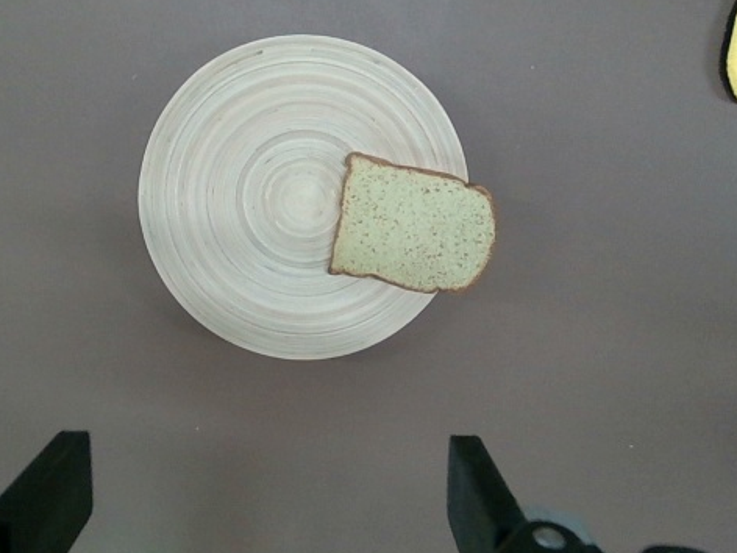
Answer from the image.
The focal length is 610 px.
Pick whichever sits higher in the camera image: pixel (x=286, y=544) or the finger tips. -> the finger tips
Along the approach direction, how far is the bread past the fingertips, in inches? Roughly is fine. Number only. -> 15
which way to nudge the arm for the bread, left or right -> right
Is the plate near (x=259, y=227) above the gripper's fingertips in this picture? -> yes
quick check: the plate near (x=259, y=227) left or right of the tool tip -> left
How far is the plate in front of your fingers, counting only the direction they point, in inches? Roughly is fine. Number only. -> 17
